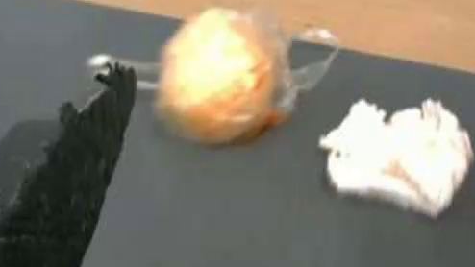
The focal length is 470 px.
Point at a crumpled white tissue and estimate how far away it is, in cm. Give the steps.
Pixel: (400, 168)
Edge pixels: (329, 130), (470, 167)
Span in the image = sqrt((470 - 329)^2 + (167 - 130)^2) = 146 px
True span: about 8.9 cm
Distance = focal length * true span / span in the image = 470 * 8.9 / 146 = 28.7 cm
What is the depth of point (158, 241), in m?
0.24
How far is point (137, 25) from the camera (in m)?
0.43
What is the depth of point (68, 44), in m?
0.40
